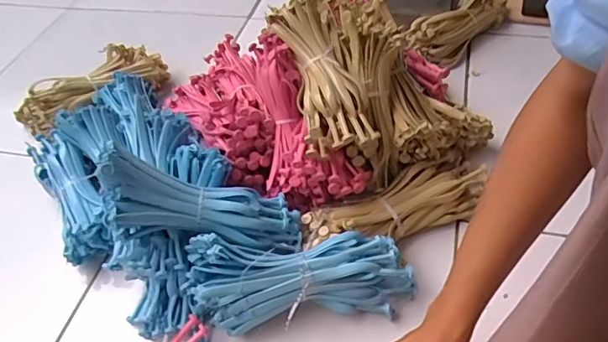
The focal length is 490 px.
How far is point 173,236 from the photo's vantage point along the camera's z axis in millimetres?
506

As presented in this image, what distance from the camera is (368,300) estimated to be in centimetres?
49.4

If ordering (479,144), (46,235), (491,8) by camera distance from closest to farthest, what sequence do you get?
1. (479,144)
2. (491,8)
3. (46,235)

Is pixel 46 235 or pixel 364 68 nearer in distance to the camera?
pixel 364 68

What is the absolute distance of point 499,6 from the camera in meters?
0.790

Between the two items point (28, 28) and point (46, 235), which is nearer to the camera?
point (46, 235)

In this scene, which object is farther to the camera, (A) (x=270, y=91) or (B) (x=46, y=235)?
(B) (x=46, y=235)

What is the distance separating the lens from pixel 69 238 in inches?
21.34

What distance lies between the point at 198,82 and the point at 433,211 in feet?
1.213

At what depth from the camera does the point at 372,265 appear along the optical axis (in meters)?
0.483

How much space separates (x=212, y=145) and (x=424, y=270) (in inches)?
11.37

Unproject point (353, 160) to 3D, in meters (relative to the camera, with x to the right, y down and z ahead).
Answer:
(0.055, -0.012, 0.552)

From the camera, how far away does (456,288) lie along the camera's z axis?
0.381 metres

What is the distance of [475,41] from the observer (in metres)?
0.771

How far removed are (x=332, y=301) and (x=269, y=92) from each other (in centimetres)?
26.2

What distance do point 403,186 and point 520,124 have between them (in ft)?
0.696

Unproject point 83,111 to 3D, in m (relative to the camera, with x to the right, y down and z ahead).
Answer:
(-0.282, -0.076, 0.625)

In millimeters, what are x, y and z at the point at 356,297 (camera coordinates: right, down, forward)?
(53, 127, 491)

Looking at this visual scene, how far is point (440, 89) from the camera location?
0.598m

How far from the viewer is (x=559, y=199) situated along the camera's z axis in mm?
366

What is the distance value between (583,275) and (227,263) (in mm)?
324

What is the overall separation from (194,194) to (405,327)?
256 mm

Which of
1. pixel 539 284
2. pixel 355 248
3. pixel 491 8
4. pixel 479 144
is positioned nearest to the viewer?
pixel 539 284
